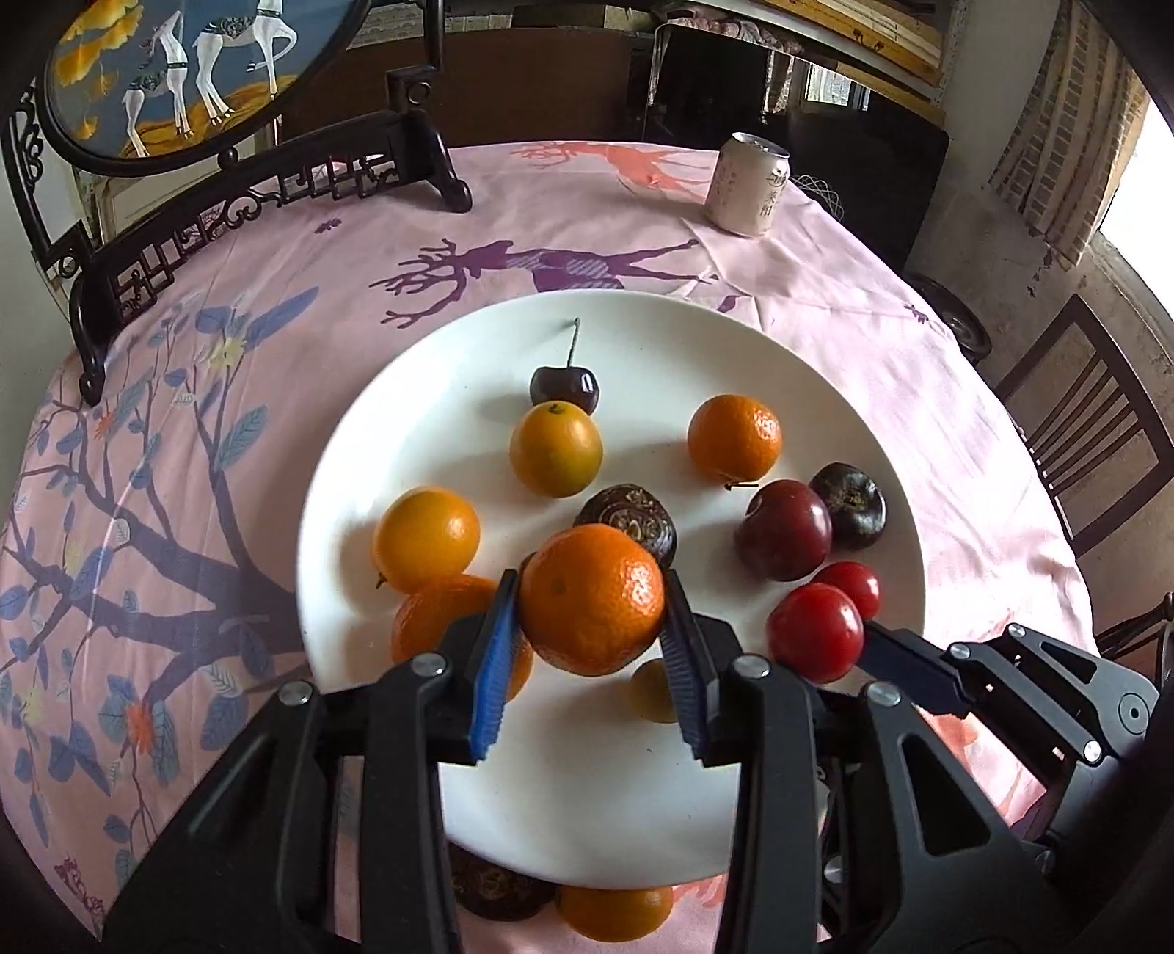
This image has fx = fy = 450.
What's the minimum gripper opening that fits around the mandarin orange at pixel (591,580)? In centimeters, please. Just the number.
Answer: 3.8
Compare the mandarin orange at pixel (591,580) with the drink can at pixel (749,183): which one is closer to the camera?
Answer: mandarin orange
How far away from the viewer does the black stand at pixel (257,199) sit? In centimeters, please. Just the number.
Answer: 25.8
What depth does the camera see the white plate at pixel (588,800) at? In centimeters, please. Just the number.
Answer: 12.2
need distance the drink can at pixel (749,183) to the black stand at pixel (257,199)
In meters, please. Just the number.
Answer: 0.423
